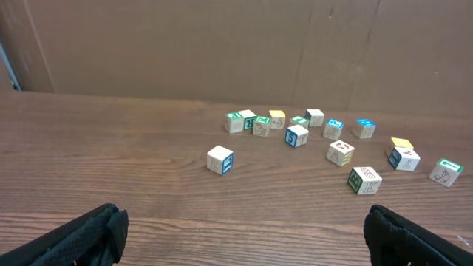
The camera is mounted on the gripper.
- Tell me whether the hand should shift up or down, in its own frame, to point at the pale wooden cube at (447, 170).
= down
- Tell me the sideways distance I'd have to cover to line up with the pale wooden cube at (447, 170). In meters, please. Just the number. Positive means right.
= 0.335
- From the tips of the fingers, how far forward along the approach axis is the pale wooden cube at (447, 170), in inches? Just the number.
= 9.6
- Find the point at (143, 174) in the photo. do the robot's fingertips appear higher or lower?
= lower
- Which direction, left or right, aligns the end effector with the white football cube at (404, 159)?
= right
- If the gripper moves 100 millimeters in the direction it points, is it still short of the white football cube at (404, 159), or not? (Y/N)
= Y
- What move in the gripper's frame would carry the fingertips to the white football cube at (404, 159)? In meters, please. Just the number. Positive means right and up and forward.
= 0.283, -0.144, 0.272
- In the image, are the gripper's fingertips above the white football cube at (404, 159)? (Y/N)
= N
